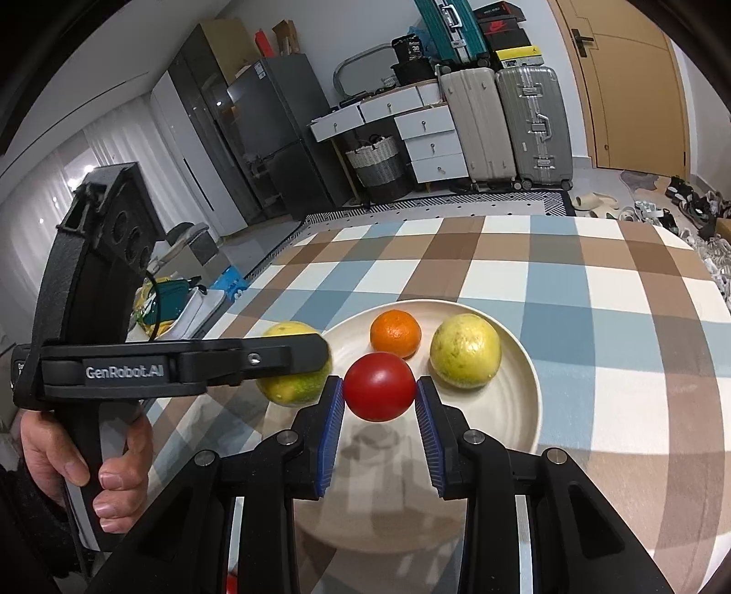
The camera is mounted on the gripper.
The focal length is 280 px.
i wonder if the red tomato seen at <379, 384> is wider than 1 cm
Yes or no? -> Yes
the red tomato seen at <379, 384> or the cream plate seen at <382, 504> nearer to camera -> The red tomato
